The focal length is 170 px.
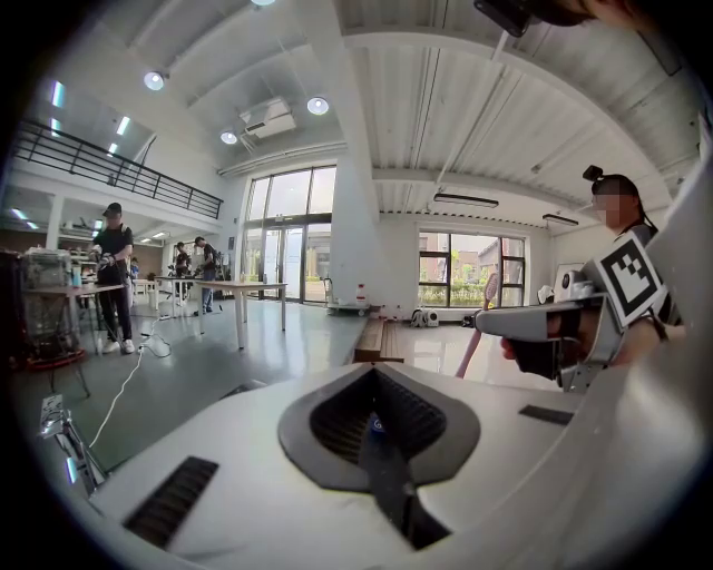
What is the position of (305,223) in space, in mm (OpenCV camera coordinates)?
(-1568, -1566, 4207)

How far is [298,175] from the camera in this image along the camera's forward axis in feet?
13.999

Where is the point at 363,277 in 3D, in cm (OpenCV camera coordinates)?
(-2.2, -9.4, 383.0)

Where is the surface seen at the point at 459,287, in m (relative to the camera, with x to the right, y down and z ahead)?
(2.427, 0.153, 3.984)

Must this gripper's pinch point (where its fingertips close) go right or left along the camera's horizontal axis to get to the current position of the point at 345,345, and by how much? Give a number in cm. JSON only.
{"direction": "left", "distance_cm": 22.6}

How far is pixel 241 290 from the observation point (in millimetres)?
1571

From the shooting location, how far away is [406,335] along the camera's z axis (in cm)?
290.7

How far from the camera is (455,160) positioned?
1.784 m

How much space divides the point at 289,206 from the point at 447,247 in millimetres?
4417

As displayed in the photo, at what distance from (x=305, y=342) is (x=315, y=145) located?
177.31 inches

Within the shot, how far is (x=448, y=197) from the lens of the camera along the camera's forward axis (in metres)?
2.215

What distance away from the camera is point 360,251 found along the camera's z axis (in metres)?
3.847

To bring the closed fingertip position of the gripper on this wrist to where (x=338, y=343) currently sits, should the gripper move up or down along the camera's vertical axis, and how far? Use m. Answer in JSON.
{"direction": "down", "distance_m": 0.684}

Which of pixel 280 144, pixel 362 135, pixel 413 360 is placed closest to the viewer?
pixel 362 135

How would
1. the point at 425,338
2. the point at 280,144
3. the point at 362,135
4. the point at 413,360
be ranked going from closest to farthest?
the point at 362,135, the point at 413,360, the point at 425,338, the point at 280,144

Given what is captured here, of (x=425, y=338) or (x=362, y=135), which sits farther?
(x=425, y=338)

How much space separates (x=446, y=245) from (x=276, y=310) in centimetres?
427.1

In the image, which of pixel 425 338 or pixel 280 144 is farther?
pixel 280 144

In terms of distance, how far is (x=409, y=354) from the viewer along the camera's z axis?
85.21 inches

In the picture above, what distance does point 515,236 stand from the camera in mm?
3651

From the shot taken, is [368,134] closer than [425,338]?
Yes

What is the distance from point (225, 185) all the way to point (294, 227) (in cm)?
302.8

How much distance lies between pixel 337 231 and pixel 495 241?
13.899 feet

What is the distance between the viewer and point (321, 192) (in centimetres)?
421.7

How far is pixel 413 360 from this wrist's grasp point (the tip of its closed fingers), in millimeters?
2204

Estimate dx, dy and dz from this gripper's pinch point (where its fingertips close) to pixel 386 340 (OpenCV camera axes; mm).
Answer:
(333, 882, 2487)

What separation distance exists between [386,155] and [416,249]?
2.320 m
